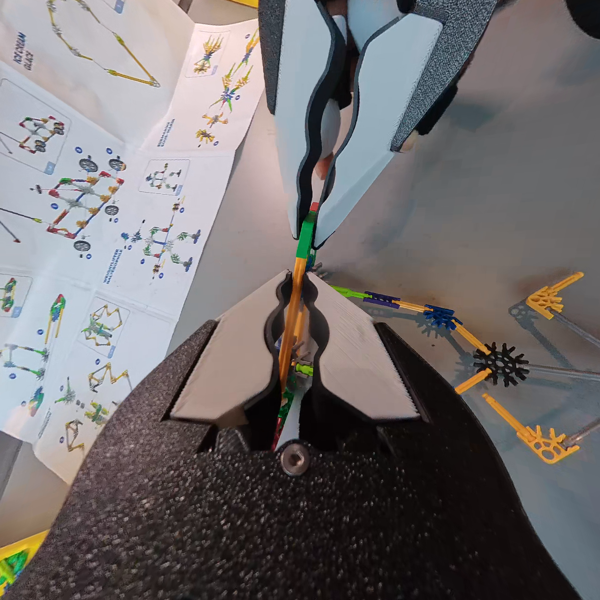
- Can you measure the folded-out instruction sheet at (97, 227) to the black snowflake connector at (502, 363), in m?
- It comes to 0.43 m.
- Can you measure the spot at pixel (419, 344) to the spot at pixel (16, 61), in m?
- It comes to 0.44 m.
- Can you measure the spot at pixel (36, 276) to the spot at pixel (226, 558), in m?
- It comes to 0.40 m.
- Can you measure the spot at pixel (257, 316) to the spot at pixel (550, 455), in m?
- It comes to 0.17 m.
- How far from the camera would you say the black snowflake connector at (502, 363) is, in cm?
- 14 cm or so.
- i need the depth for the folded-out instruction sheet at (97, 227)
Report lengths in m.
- About 0.32 m.
